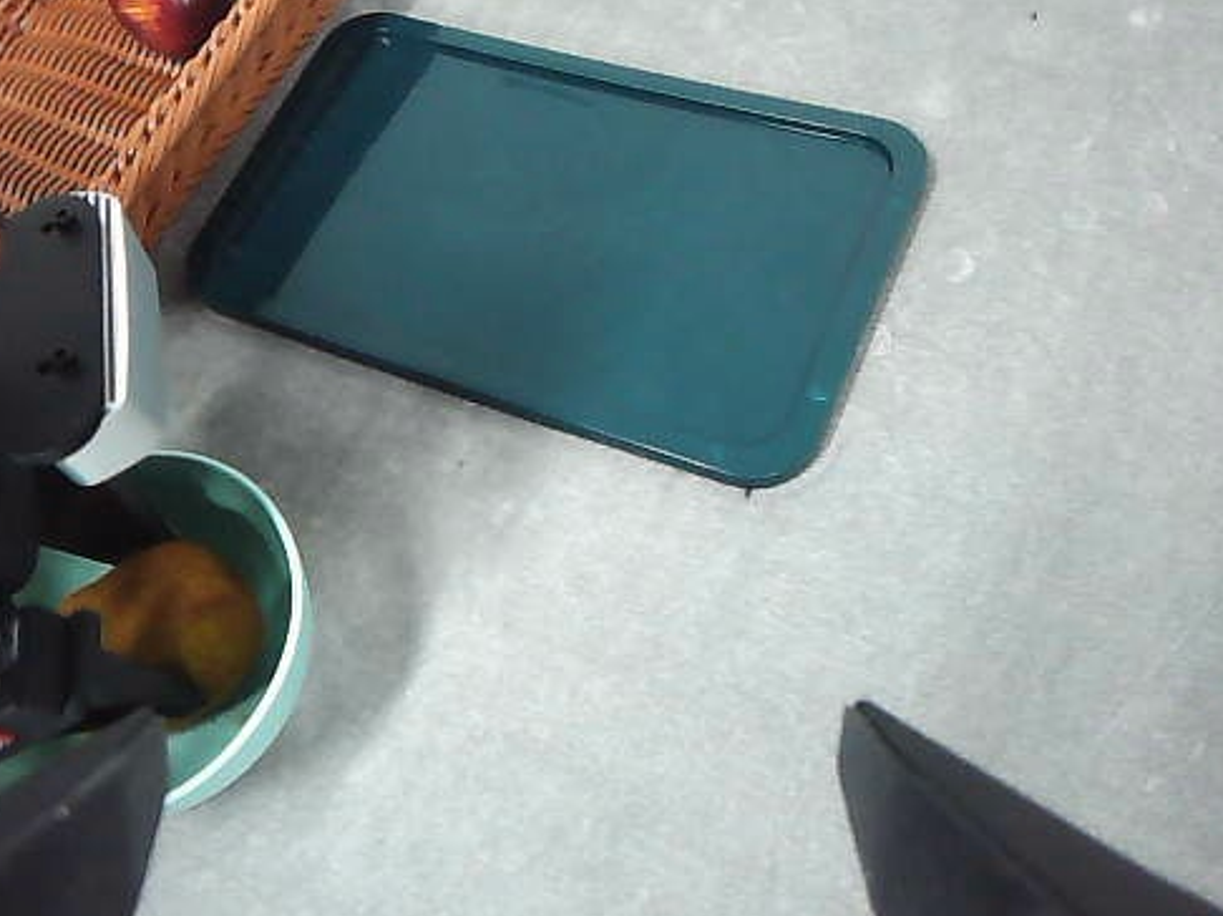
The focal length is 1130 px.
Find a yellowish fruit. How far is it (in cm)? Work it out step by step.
Position in the image: (172, 610)
Edge pixels: (118, 566), (252, 672)
Apparent size = √((252 - 118)² + (672 - 566)²) = 171 px
Real size ≈ 5.4 cm
Distance = focal length · real size / apparent size = 1130 · 5.4 / 171 = 35.7 cm
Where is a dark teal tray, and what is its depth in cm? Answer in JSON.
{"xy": [585, 235], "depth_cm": 44.4}
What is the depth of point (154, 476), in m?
0.376
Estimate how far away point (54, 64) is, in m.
0.532
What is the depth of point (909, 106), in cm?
44.8
